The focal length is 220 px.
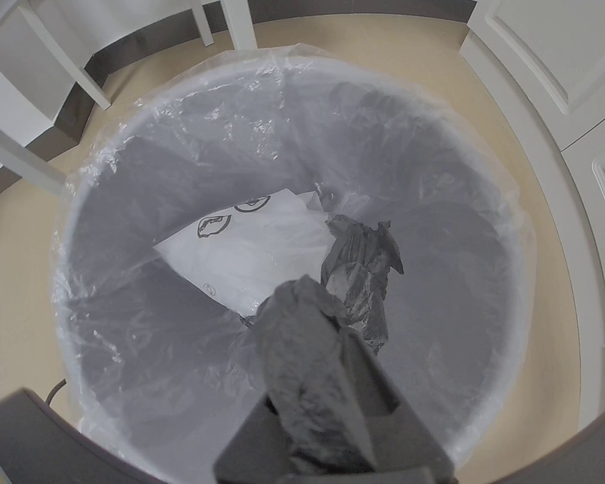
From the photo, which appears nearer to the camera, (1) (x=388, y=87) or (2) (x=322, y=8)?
(1) (x=388, y=87)

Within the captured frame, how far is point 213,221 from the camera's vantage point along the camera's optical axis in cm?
12.8

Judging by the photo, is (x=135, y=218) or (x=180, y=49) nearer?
(x=135, y=218)

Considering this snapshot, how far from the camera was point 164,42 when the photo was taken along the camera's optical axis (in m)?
0.440

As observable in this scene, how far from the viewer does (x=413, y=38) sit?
410 mm

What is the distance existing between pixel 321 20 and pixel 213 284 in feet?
2.355

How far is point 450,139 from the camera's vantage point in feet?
0.267

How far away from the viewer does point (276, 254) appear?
0.111 m

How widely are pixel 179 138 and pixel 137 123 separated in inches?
1.07

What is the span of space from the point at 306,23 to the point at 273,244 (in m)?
0.679

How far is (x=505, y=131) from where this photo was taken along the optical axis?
336 millimetres

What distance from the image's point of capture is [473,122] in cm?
34.6

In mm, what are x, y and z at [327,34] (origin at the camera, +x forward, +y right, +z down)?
(424, 52, -525)

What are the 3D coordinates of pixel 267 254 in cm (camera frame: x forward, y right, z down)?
(11.2, -1.8, 0.7)

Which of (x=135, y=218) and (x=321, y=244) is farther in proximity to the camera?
(x=135, y=218)

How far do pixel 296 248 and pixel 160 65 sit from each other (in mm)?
704

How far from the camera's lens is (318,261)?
0.351 ft

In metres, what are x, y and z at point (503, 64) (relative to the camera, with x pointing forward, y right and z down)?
(0.270, 0.431, -0.374)

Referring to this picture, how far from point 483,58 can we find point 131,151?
27.50 inches

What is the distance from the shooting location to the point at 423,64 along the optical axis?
1.268 feet

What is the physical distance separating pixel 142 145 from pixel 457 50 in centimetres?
76.2

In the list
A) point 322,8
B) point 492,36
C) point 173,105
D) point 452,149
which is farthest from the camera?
point 322,8

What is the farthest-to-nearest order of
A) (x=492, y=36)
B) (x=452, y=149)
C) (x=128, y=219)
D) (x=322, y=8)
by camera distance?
(x=322, y=8) → (x=492, y=36) → (x=128, y=219) → (x=452, y=149)
